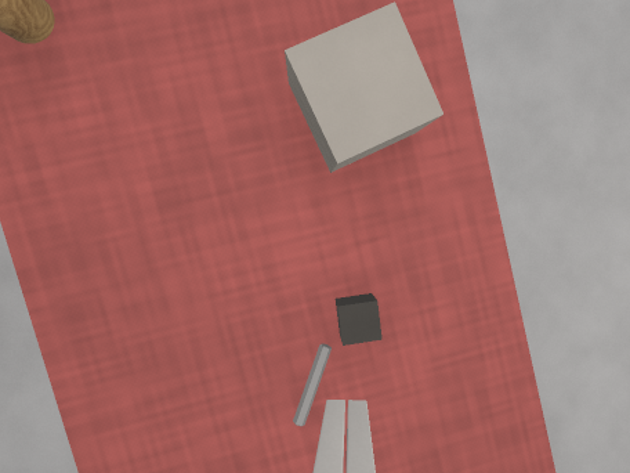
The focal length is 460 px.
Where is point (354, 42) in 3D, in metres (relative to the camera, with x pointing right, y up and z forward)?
(0.018, 0.086, 0.203)

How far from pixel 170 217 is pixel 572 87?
24.5cm

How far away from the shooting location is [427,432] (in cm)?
27.1

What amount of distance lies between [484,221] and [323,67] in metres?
0.132

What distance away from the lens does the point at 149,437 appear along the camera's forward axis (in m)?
0.267

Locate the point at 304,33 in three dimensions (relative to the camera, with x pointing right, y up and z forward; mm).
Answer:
(-5, 112, 255)

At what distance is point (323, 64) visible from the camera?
0.666 feet

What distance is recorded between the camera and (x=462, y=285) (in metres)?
0.266

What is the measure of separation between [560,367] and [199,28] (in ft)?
0.946

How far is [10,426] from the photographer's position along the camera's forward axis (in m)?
0.265

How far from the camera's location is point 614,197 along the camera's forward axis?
26.5 centimetres

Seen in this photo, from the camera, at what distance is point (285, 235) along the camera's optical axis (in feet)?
0.858

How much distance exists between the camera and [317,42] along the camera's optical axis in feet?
0.664

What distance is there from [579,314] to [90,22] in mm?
324
